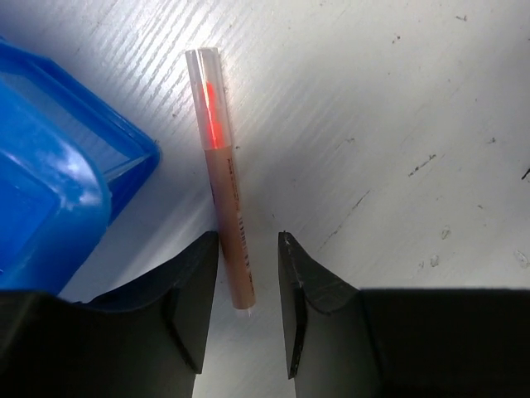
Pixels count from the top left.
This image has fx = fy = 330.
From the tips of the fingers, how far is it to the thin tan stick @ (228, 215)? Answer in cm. 1.5
